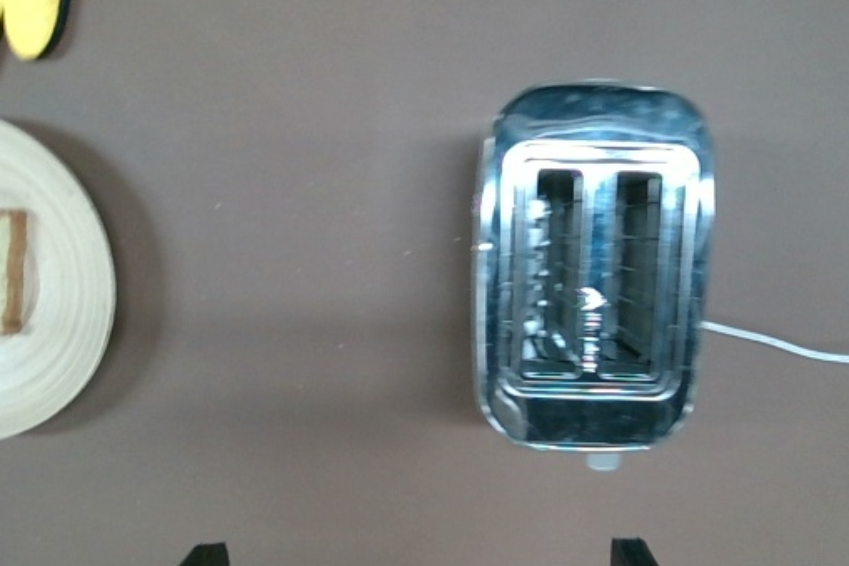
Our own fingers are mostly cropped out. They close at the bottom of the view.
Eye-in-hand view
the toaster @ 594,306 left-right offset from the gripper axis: 4 in to the right
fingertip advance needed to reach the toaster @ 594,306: 11 in
